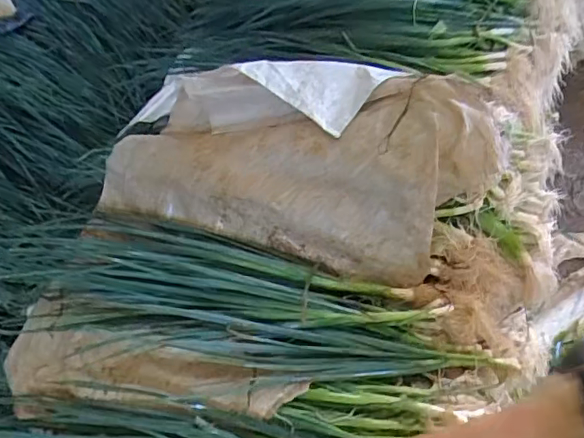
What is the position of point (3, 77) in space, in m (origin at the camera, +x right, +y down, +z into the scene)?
(-0.656, -0.322, 1.238)

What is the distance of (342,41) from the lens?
3.269 feet

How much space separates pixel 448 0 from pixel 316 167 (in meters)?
0.466

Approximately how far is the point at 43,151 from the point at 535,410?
4.077ft

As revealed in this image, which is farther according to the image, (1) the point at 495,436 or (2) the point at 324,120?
(2) the point at 324,120

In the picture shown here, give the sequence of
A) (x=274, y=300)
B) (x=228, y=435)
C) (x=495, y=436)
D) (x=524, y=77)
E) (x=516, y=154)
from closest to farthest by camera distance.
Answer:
1. (x=495, y=436)
2. (x=228, y=435)
3. (x=274, y=300)
4. (x=516, y=154)
5. (x=524, y=77)

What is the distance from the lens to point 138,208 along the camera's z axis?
0.937 m

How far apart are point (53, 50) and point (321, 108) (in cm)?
89.3

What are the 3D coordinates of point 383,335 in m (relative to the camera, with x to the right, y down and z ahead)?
(0.124, 0.158, 0.718)

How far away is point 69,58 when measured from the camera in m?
1.389

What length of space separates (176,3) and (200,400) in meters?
1.277

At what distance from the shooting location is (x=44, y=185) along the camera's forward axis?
1.326 m

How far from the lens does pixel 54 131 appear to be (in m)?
1.307

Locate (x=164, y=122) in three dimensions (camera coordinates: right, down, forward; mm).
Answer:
(-241, -181, 1023)

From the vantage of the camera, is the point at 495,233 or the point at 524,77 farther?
the point at 524,77

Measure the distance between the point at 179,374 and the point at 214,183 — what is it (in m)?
0.301

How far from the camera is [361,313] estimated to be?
703 mm

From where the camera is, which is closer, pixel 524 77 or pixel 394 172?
pixel 394 172

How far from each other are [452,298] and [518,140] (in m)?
0.312

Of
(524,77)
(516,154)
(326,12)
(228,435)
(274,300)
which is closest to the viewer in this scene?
(228,435)

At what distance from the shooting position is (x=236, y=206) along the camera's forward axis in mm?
849

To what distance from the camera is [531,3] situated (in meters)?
0.961

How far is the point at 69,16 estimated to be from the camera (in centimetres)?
148.5
